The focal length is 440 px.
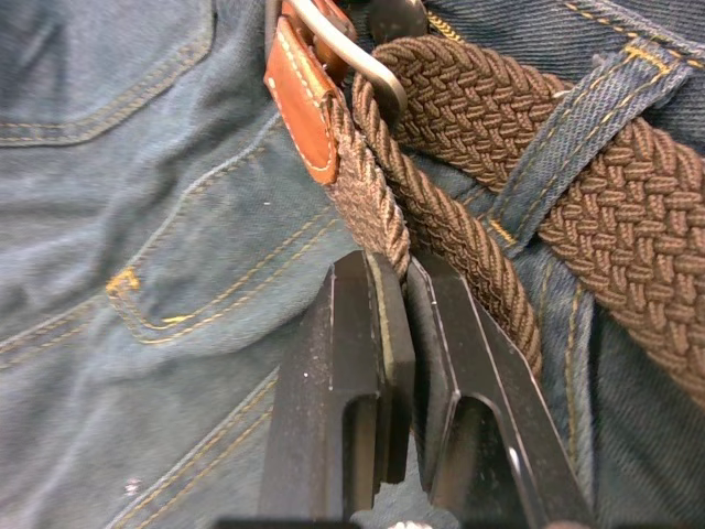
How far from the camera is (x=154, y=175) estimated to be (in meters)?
0.127

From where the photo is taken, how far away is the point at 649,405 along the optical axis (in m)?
0.089

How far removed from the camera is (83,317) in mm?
132

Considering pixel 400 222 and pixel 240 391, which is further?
pixel 240 391

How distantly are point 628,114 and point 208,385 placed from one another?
0.119 m

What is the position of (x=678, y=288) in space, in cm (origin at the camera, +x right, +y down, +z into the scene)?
(5.5, 0.4, 7.2)

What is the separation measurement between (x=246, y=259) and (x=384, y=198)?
53 mm

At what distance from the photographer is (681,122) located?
8.9cm

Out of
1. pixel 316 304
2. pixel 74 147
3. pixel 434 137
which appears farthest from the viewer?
pixel 74 147

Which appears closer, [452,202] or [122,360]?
[452,202]

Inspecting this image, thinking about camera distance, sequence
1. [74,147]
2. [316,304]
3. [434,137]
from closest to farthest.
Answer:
1. [316,304]
2. [434,137]
3. [74,147]

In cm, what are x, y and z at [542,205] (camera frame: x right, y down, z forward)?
(3.9, -1.2, 8.9)

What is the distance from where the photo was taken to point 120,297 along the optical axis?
5.03 inches

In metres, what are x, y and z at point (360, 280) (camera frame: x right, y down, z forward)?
(0.001, 0.003, 0.072)

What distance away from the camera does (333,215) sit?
0.115 metres

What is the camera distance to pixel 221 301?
0.119m

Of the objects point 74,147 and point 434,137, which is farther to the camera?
point 74,147

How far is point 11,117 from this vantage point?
0.456 feet

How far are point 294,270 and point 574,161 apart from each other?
0.228 feet

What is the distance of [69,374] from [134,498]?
4.2cm

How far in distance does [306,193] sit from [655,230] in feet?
0.261

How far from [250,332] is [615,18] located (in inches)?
4.38

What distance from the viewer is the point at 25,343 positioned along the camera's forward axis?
132 mm
